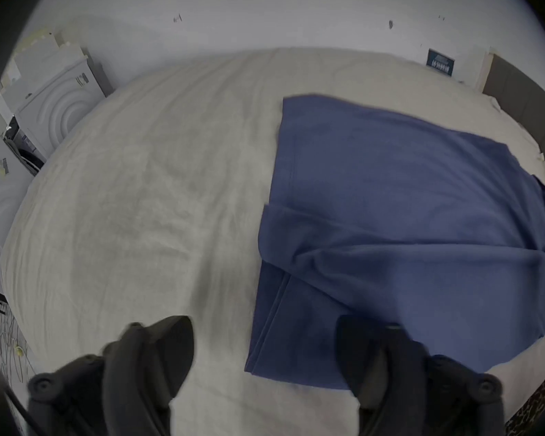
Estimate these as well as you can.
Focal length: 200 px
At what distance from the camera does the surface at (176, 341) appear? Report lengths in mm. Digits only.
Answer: 74
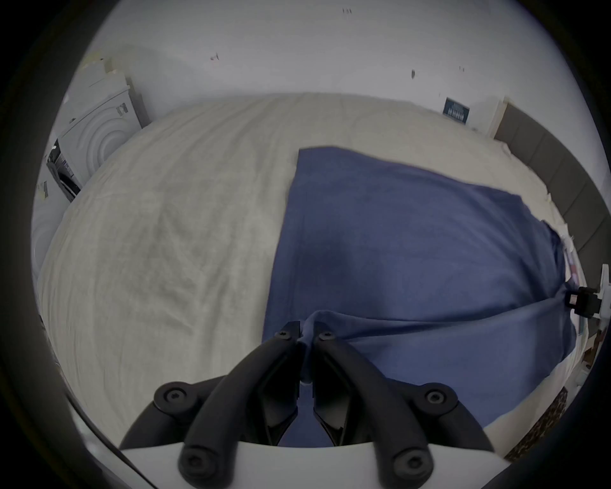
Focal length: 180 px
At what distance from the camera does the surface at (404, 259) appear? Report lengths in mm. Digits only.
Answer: 150
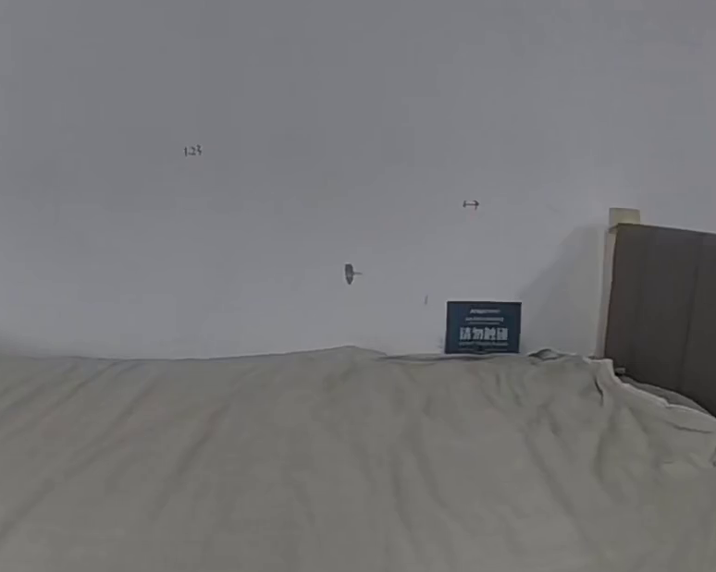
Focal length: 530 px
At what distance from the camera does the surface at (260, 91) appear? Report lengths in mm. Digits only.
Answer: 1094
